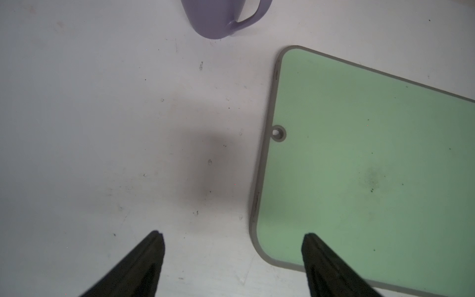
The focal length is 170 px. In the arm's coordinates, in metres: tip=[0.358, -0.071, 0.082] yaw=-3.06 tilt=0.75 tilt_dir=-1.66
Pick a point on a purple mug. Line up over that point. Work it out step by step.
Purple mug: pixel (223, 18)
Going straight down, the gripper lands at: (224, 221)
Offset right in the picture ≈ -0.006 m
Offset up in the picture ≈ 0.197 m
Picture right, in the arm's axes = (cos(yaw), sin(yaw)) = (cos(-3.06), sin(-3.06)) = (-0.997, -0.082)
Picture up, in the arm's axes = (-sin(yaw), cos(yaw)) = (0.082, -0.997)
Move = offset right × picture right + offset up × picture up = -0.006 × (-0.997, -0.082) + 0.197 × (0.082, -0.997) = (0.022, -0.196) m
Goal = tip + move = (0.358, -0.071) + (0.022, -0.196) = (0.380, -0.267) m
Length of the move = √(0.022² + (-0.196)²) = 0.197 m
Lined up before the move (within 0.02 m)? 0.197 ≥ 0.02, so no
